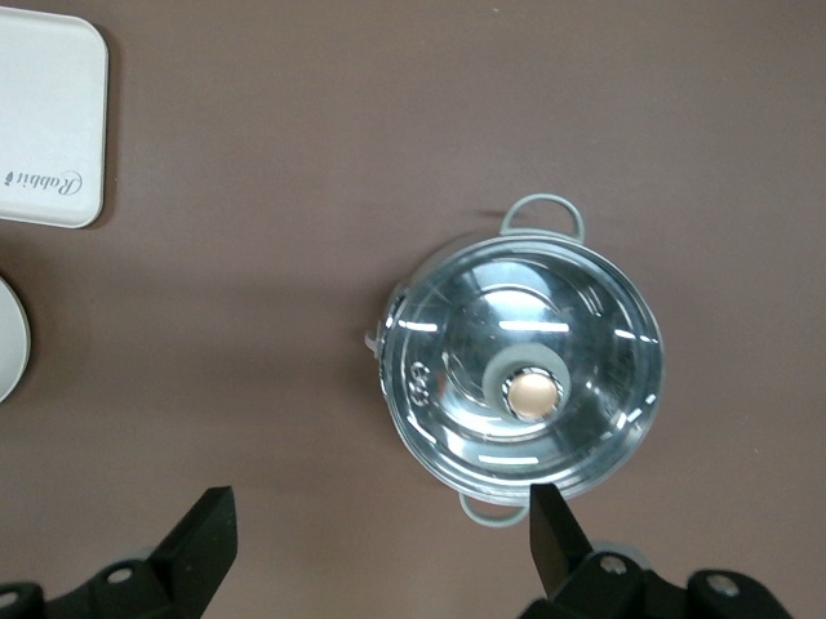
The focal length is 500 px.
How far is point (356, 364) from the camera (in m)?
0.572
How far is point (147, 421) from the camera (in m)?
0.593
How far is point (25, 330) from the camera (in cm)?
56.7
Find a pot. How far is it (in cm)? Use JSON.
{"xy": [518, 396], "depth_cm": 38.3}
